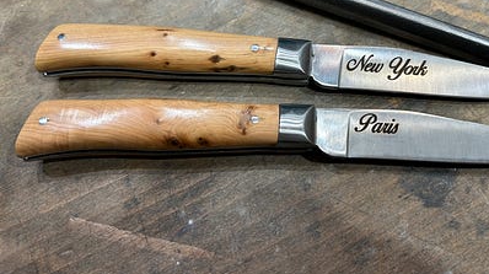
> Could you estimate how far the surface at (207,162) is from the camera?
345 millimeters
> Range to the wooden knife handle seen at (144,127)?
330 millimeters
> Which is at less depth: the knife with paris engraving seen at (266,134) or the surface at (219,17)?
the knife with paris engraving seen at (266,134)
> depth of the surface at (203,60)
348 millimeters
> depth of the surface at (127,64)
352 millimeters
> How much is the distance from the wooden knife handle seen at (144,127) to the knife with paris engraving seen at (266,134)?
47 millimeters
